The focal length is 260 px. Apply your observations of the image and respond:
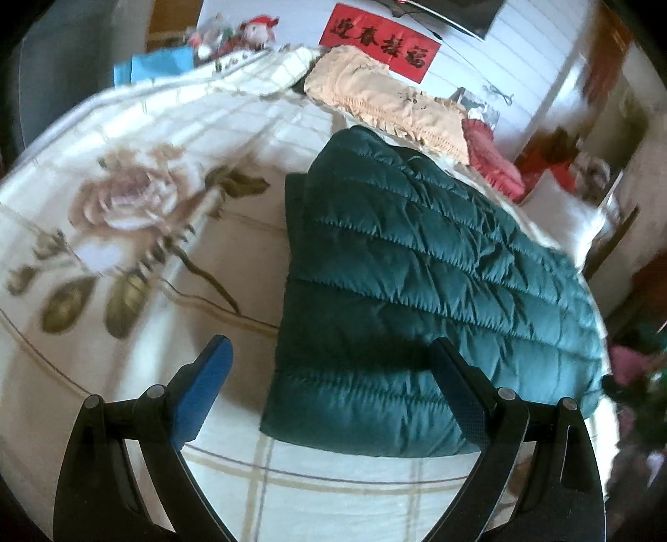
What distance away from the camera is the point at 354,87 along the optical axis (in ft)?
2.283

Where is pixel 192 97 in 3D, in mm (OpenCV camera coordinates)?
(-283, -362, 381)

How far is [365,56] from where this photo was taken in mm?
748

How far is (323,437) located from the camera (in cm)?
10.6

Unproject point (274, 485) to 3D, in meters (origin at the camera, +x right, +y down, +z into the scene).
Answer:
(-0.032, 0.122, 0.108)

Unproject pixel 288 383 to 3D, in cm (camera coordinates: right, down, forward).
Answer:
(-1.8, 4.8, 10.5)

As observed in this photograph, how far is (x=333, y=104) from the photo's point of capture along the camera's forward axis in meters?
0.708

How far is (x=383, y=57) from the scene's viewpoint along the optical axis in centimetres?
79.7

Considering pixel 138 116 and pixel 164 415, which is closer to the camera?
pixel 164 415

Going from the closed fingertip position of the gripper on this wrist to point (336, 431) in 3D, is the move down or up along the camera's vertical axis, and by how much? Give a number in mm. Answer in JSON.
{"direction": "down", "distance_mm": 40}

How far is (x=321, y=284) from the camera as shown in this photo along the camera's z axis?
128 mm

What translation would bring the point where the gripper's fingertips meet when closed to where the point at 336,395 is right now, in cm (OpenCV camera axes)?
(0.3, 1.9, -2.7)

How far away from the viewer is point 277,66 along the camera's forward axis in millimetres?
616

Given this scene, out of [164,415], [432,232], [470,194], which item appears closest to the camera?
[164,415]

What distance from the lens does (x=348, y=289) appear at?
0.127 meters

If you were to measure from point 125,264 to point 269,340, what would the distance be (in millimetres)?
133

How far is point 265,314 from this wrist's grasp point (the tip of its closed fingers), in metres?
0.065

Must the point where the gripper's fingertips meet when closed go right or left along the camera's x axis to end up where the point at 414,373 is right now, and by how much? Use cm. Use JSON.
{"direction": "right", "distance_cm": 4.0}

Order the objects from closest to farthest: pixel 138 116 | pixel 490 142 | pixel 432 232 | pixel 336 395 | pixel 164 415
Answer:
pixel 164 415 < pixel 336 395 < pixel 432 232 < pixel 138 116 < pixel 490 142

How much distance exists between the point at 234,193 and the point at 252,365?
173 millimetres

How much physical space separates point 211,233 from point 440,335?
189 millimetres

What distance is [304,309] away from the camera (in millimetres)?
121

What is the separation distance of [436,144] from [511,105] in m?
0.609

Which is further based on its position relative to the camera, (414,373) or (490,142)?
(490,142)

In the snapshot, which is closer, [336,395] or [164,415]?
[164,415]

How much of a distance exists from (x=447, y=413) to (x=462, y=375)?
0.046 m

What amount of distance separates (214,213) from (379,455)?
0.228 m
